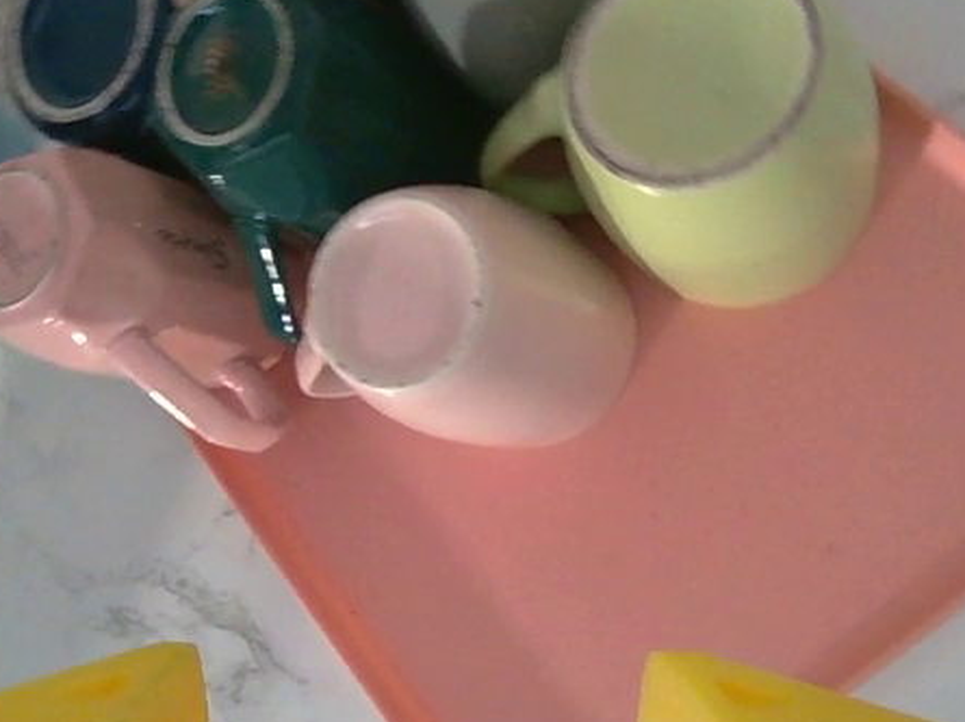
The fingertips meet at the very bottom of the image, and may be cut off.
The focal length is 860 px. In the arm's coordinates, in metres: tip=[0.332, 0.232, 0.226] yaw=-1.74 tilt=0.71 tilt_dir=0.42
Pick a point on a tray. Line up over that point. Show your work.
Tray: pixel (816, 467)
Going straight down, the gripper lands at: (701, 554)
Gap right in the image ≈ 0.036 m
Gap up in the image ≈ 0.028 m
Image right, in the arm's axes = (cos(yaw), sin(yaw)) = (cos(-1.74), sin(-1.74)) = (-0.168, -0.986)
Image up, in the arm's axes = (-sin(yaw), cos(yaw)) = (0.986, -0.168)
Move = gap right × image right + gap up × image up = 0.036 × (-0.168, -0.986) + 0.028 × (0.986, -0.168) = (0.022, -0.040) m
Target = tip + move = (0.332, 0.232) + (0.022, -0.040) = (0.354, 0.192) m
Length of the move = √(0.022² + (-0.040)²) = 0.046 m
Already lined up (within 0.02 m)? 0.046 ≥ 0.02, so no
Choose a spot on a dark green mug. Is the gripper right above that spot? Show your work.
Dark green mug: pixel (304, 105)
Going straight down, the gripper lands at: (701, 554)
Gap right in the image ≈ -0.083 m
Gap up in the image ≈ 0.125 m
Image right, in the arm's axes = (cos(yaw), sin(yaw)) = (cos(-1.74), sin(-1.74)) = (-0.168, -0.986)
Image up, in the arm's axes = (-sin(yaw), cos(yaw)) = (0.986, -0.168)
Move = gap right × image right + gap up × image up = -0.083 × (-0.168, -0.986) + 0.125 × (0.986, -0.168) = (0.137, 0.061) m
Target = tip + move = (0.332, 0.232) + (0.137, 0.061) = (0.469, 0.293) m
Length of the move = √(0.137² + 0.061²) = 0.150 m
Lined up (within 0.02 m)? 0.150 ≥ 0.02, so no
